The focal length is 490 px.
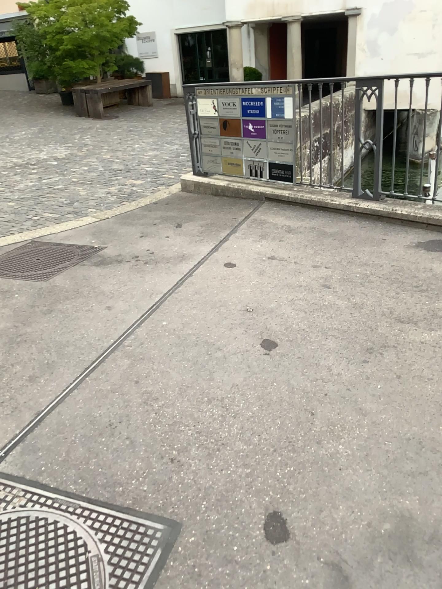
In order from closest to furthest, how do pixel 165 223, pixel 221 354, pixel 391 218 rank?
pixel 221 354, pixel 391 218, pixel 165 223

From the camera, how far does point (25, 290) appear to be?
3.46 m

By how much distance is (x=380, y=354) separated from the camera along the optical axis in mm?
2383

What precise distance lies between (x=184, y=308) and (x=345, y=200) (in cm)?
222

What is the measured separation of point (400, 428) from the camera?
1.92 m

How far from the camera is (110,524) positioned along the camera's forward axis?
1614 millimetres

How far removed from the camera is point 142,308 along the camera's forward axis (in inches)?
119

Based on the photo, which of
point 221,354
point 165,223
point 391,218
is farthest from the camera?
point 165,223

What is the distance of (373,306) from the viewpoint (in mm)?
2820

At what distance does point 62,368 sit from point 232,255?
167 centimetres

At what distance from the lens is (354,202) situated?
4.40 meters

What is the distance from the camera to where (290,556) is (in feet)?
4.81

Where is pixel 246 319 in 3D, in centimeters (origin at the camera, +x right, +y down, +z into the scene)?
(14, 15, 280)

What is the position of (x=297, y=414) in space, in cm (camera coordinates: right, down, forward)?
(31, 51, 204)

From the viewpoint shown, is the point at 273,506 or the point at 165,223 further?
the point at 165,223

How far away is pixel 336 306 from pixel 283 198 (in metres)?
2.37

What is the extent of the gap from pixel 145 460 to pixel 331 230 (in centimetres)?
279

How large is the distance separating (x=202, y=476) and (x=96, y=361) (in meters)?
0.97

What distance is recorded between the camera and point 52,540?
1.58m

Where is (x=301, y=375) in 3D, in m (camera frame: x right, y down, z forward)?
(0.37, 0.38, 2.29)

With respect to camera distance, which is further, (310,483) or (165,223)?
(165,223)

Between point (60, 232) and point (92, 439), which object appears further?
point (60, 232)

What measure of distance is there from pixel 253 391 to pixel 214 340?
50 cm
